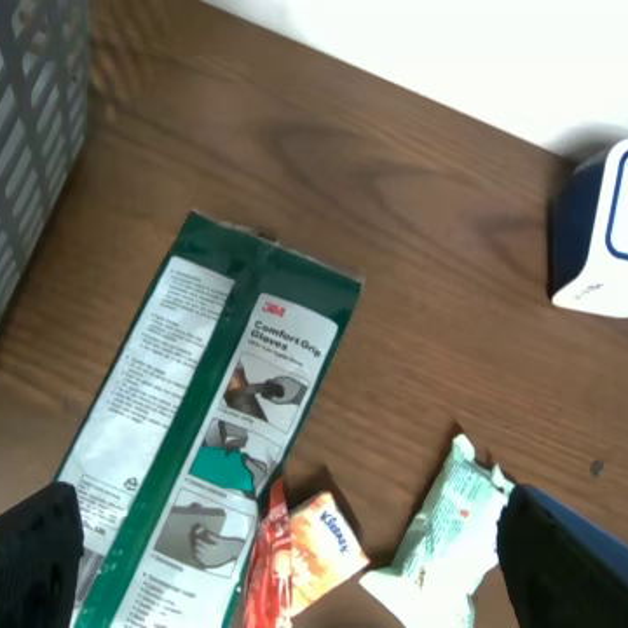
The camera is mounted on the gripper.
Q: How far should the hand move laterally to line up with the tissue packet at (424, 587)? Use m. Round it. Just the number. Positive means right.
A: +0.09
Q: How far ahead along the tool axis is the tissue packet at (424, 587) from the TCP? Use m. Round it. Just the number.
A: 0.18
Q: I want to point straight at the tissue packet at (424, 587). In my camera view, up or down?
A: down
